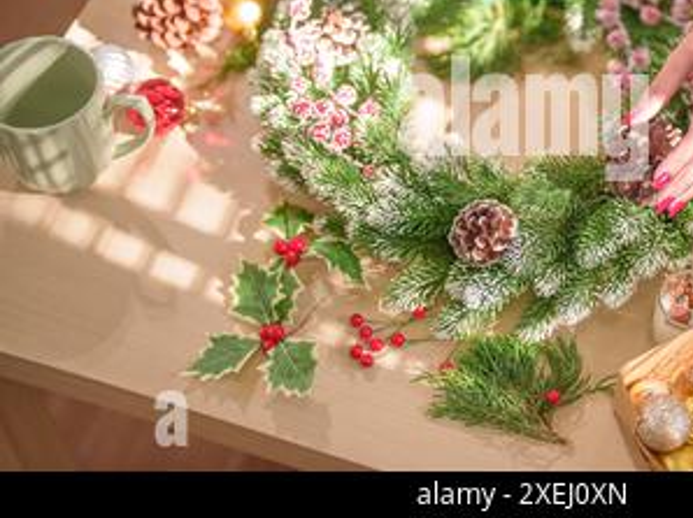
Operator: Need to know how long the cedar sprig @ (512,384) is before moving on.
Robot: 0.4ft
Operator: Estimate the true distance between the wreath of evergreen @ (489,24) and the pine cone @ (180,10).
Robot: 0.8ft
